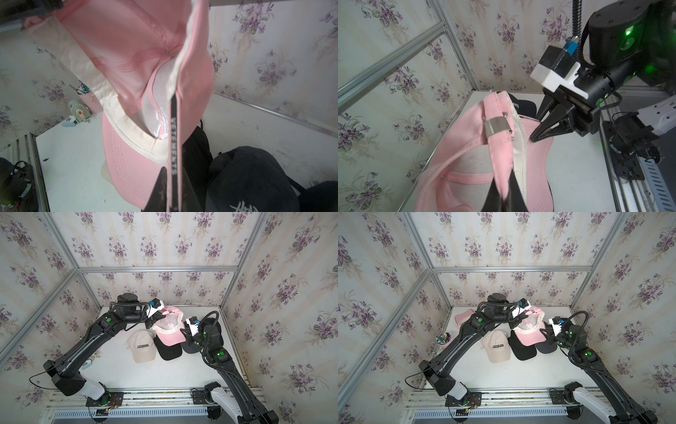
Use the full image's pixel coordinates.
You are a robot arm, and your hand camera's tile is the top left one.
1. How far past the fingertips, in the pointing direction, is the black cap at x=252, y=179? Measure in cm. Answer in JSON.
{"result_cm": 10.0}
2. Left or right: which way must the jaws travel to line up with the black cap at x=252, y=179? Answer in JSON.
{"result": "right"}
